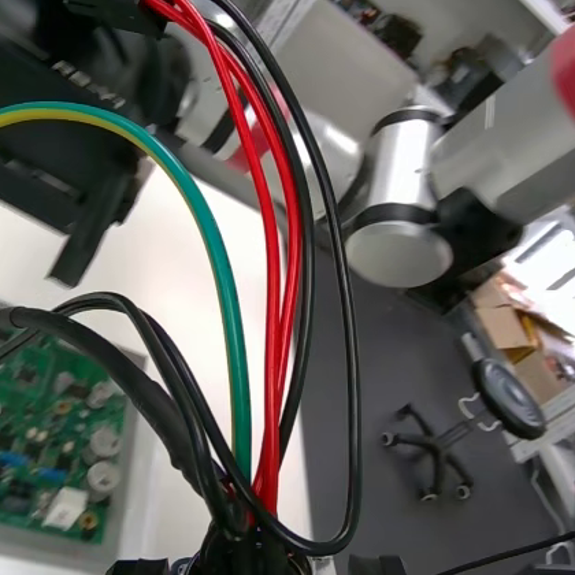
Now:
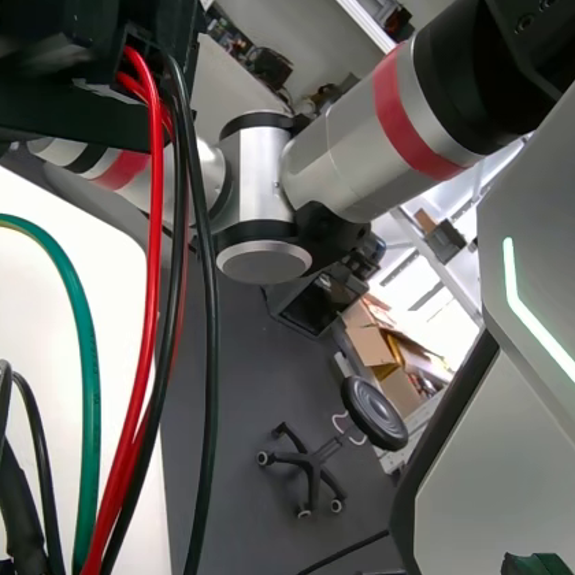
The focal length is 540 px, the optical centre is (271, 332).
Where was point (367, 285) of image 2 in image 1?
[502, 263]
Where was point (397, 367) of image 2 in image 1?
[533, 351]
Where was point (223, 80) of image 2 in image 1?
[354, 53]
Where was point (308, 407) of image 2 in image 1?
[434, 389]
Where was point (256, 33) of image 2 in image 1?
[386, 0]
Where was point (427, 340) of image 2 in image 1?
[568, 322]
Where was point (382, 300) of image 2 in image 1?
[518, 278]
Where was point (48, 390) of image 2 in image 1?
[200, 366]
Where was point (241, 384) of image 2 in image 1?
[365, 363]
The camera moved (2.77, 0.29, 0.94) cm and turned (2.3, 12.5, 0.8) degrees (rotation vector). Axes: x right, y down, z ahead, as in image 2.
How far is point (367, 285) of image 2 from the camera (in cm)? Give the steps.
In image 1: (502, 263)
Lens distortion: small
Corrected for the turn = (502, 263) rotated by (-2.3, -12.5, -0.8) degrees = (371, 287)
Disparity in x = 371 - 367 = 4 px, too small to triangulate
Depth ~ 282.3 cm
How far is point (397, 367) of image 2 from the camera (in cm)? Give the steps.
In image 1: (533, 351)
Lens distortion: small
Corrected for the turn = (533, 351) rotated by (-2.3, -12.5, -0.8) degrees = (400, 368)
Disparity in x = 400 - 397 = 3 px, too small to triangulate
Depth ~ 270.4 cm
